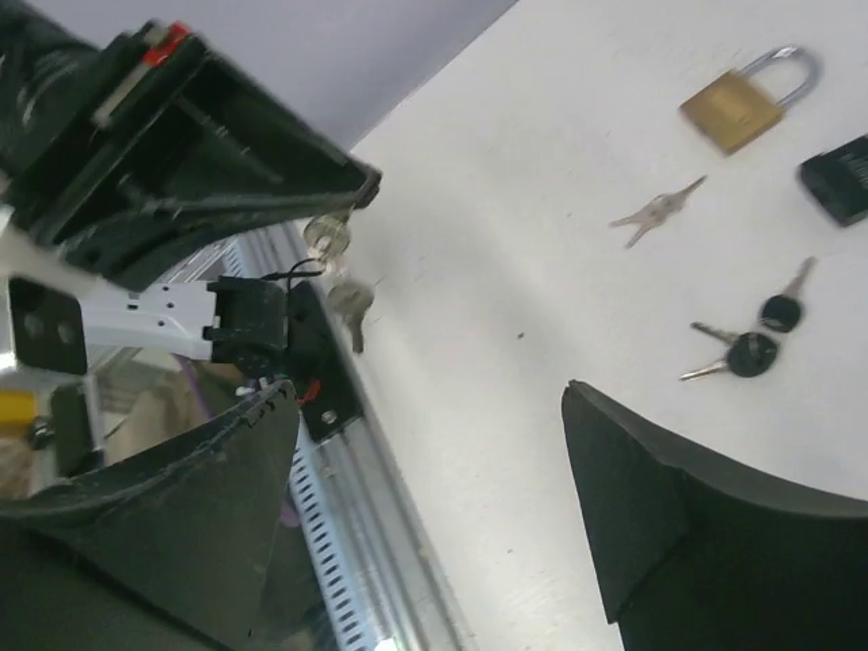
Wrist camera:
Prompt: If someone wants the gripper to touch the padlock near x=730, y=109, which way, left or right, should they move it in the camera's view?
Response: right

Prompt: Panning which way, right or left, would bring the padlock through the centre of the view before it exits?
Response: right

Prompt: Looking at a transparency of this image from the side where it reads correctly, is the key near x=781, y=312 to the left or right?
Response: right

